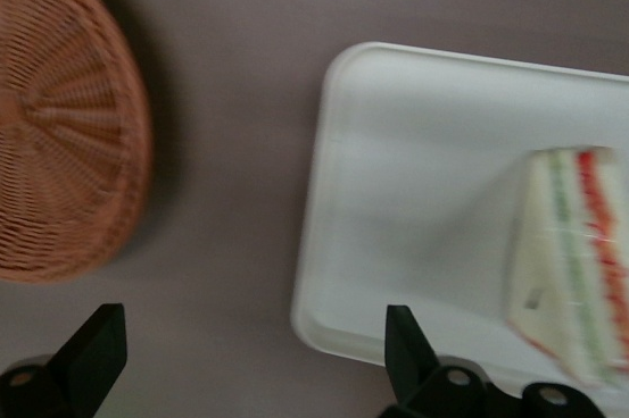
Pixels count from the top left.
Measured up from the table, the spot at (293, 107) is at 0 mm.
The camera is 328 mm above the table.
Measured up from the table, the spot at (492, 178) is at 0 mm.
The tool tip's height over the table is 196 mm.
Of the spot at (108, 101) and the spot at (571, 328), the spot at (571, 328) is higher.
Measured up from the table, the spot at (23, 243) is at 27 mm.
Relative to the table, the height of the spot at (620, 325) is 92 mm.
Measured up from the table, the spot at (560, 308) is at 78 mm.
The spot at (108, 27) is 58 mm above the table.
